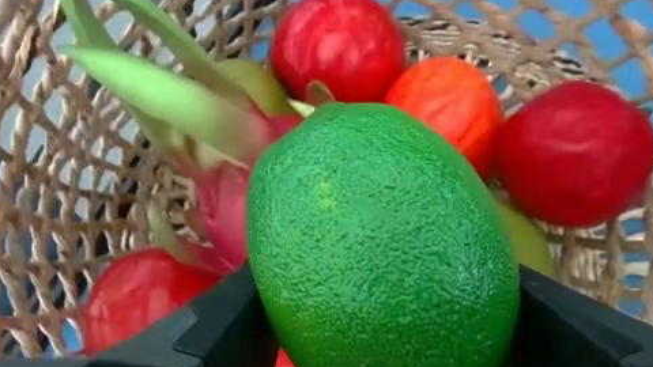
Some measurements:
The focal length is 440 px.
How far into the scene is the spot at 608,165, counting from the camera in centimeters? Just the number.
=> 18.0
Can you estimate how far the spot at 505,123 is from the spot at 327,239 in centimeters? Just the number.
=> 17.7
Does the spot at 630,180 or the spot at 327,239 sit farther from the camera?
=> spot at 630,180
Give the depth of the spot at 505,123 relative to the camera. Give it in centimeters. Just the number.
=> 21.7
